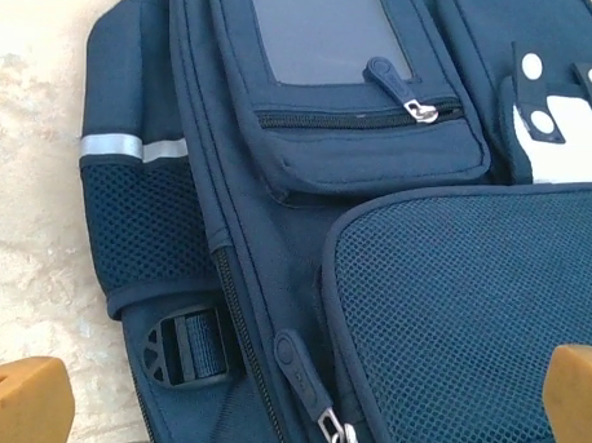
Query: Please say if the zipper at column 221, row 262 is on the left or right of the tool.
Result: Left.
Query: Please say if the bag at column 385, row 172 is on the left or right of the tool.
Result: Right.
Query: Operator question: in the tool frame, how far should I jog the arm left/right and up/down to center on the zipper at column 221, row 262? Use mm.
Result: Left by 31 mm, down by 39 mm.
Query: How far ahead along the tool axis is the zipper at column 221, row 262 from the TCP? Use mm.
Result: 93 mm.
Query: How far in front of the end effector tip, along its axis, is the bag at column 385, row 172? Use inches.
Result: 5.2 in.
